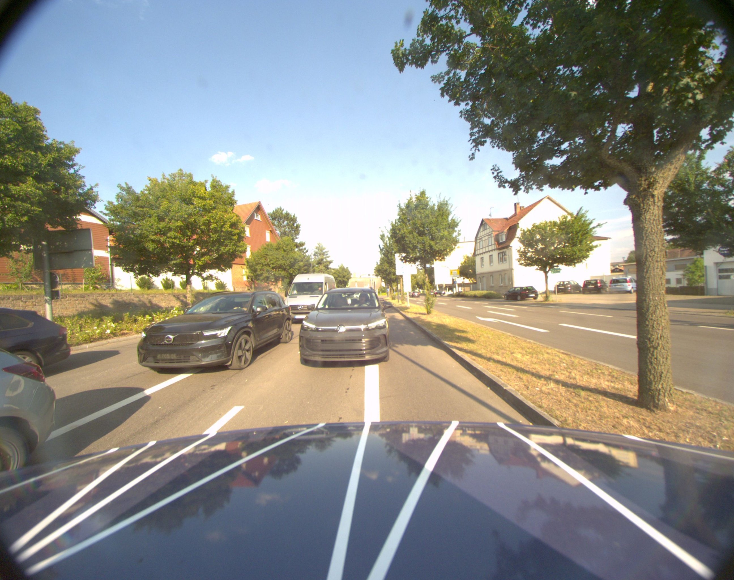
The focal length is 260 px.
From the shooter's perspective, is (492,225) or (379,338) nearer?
(379,338)

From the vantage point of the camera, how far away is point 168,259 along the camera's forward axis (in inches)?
540

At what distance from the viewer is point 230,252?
15.5 m

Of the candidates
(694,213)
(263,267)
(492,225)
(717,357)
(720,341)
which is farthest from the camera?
(492,225)

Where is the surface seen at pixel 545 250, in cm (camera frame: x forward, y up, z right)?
(2407, 397, 1656)

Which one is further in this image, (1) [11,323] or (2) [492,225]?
(2) [492,225]

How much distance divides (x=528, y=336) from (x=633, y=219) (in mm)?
6558

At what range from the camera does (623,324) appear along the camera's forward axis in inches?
396

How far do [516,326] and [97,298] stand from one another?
25.0m

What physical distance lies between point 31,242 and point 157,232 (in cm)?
386

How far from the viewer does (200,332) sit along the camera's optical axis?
470 centimetres

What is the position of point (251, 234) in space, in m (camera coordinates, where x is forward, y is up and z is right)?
(35.17, 7.95, -16.03)

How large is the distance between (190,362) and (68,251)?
379 inches

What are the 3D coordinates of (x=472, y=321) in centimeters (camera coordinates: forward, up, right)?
(1221, -135, 492)

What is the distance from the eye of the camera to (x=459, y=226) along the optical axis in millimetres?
13137

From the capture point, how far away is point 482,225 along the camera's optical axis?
40.3 meters

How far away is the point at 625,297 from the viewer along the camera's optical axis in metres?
21.8

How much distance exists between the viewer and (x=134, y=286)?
2237 centimetres

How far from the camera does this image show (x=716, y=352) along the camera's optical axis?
230 inches

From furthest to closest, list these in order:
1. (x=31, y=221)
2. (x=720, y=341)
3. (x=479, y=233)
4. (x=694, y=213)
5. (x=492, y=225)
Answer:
(x=479, y=233) > (x=492, y=225) > (x=694, y=213) > (x=31, y=221) > (x=720, y=341)

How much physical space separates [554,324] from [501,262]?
28.1 meters

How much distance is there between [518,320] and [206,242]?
17.7 meters

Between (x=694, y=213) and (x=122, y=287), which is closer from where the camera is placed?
(x=694, y=213)
